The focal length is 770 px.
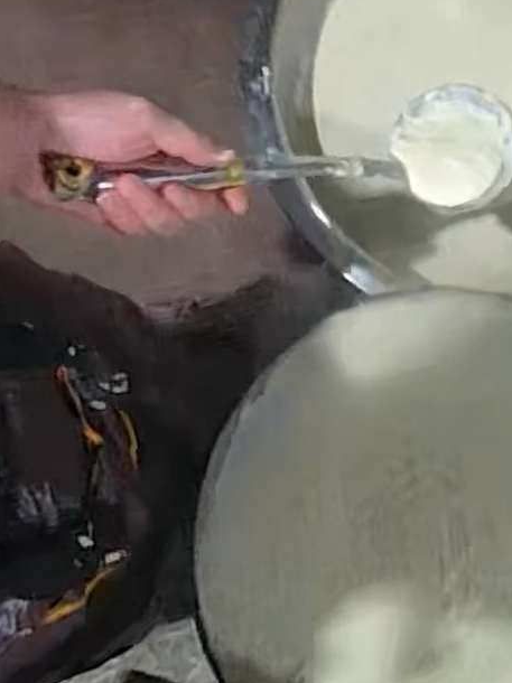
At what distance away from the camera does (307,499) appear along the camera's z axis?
0.610 metres

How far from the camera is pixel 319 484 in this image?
61.0 cm

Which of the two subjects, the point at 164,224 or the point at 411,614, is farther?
the point at 411,614

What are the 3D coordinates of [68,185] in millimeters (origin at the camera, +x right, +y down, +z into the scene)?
(-91, -78, 400)

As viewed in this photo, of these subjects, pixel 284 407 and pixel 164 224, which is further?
pixel 284 407

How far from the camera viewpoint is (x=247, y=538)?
614mm

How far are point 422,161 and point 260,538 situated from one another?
31.6 cm

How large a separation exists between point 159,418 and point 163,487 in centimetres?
6.6

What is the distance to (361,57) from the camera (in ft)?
2.780

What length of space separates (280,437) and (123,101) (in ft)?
1.002

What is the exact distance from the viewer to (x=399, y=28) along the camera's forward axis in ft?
2.795

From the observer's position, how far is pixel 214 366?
75.5cm

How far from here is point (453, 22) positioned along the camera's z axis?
84.9 cm

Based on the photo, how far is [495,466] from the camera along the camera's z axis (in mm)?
577

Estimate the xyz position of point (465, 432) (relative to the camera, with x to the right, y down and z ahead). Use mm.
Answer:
(163, 71, 585)

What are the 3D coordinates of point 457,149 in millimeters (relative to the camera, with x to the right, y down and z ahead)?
(153, -146, 570)

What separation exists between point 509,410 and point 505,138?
0.208m

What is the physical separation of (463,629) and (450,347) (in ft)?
0.702

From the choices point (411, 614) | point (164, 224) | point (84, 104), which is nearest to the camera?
point (84, 104)

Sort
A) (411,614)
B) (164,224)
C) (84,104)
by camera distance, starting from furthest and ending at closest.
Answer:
1. (411,614)
2. (164,224)
3. (84,104)

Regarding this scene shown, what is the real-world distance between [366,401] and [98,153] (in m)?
0.294

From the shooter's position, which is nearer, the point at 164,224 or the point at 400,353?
the point at 164,224

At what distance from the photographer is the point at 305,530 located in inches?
23.90
